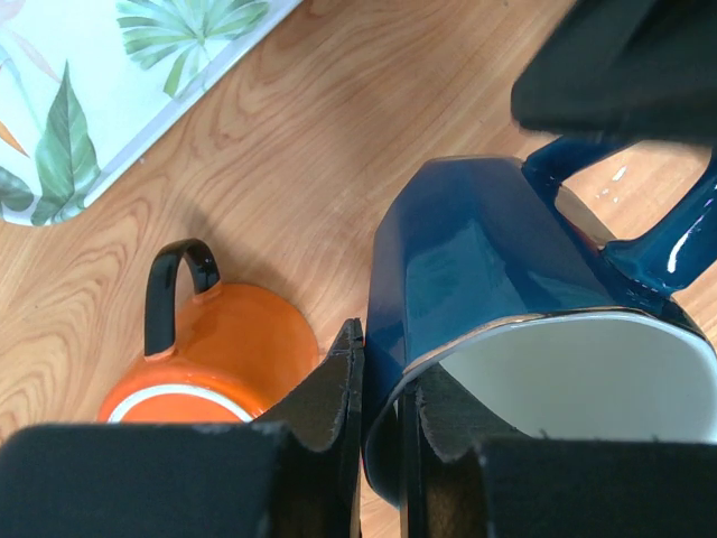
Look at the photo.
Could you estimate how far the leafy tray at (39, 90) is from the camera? It's about 9.4 inches away.
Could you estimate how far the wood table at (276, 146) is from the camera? It's about 9.7 inches away.
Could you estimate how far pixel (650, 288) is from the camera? It's about 3.7 inches away.
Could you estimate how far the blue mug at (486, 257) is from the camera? It's about 4.1 inches away.
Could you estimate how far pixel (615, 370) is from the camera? It's about 5.2 inches away.
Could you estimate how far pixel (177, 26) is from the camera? It's about 8.9 inches away.
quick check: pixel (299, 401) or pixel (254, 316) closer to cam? I'd say pixel (299, 401).
